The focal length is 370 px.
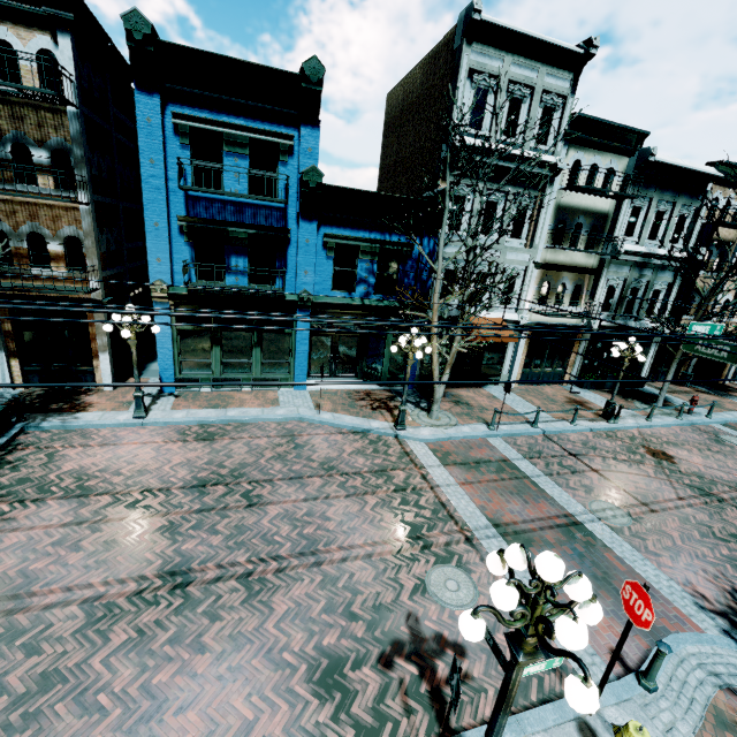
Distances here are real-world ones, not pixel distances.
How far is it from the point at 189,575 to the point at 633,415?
61.5 feet

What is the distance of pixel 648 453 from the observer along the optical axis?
45.5 ft

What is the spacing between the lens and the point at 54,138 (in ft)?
36.4

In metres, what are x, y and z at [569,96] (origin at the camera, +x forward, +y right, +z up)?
(15.04, 8.20, 11.11)

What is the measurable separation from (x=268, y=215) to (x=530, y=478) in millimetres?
12554

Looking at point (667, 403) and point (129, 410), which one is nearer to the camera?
point (129, 410)

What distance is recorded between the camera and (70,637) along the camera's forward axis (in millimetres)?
5758

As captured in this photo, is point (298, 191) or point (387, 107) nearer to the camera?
point (298, 191)

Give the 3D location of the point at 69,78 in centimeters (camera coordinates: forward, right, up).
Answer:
(1043, -846, 820)

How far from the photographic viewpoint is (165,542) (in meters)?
7.64

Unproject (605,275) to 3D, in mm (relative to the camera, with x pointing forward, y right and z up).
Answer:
(18422, 11830, 4634)

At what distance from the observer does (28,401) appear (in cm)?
1236

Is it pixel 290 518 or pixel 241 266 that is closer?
pixel 290 518

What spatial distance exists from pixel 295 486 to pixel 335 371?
25.8ft

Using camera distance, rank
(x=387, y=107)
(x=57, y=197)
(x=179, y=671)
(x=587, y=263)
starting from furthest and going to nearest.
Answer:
(x=387, y=107) → (x=587, y=263) → (x=57, y=197) → (x=179, y=671)

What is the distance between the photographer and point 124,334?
1058 centimetres

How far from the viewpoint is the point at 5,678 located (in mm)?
5164

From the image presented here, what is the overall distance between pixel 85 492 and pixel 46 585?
2661 millimetres

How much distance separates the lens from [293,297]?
1417cm

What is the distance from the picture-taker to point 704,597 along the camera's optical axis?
25.6 ft

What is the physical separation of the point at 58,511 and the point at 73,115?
11211 millimetres

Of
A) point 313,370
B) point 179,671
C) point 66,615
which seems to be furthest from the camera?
point 313,370

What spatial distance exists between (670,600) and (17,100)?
20813mm
